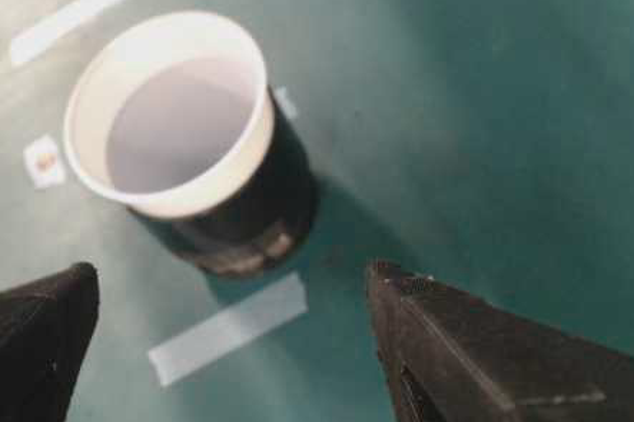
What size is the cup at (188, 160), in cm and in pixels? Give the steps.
Real size ≈ 10.5 cm
Endpoints: (131, 28), (239, 276)
Apparent size = √((239 - 131)² + (276 - 28)²) = 270 px
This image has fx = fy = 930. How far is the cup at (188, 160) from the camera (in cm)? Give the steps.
Distance = focal length × real size / apparent size = 930 × 10.5 / 270 = 36.2 cm
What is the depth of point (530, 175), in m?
0.355
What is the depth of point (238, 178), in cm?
30.0
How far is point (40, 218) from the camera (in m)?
0.441
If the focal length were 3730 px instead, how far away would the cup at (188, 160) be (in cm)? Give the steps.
Distance = focal length × real size / apparent size = 3730 × 10.5 / 270 = 145.1 cm
